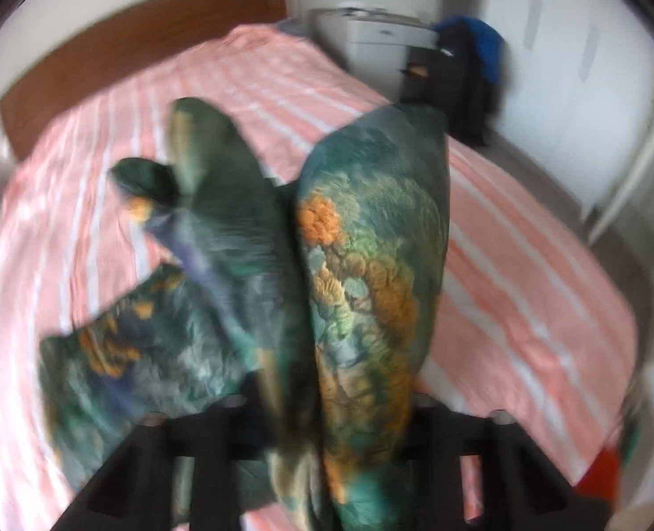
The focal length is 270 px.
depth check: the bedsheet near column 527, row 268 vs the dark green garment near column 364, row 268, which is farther My answer is the bedsheet.
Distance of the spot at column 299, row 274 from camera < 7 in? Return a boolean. True
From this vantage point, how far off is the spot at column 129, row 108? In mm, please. It's roughly 735 mm from the lens.
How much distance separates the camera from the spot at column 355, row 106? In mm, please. About 673 mm from the camera.
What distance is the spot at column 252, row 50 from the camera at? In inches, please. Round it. I'd estimate 39 in.
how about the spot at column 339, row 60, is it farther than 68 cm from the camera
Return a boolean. True
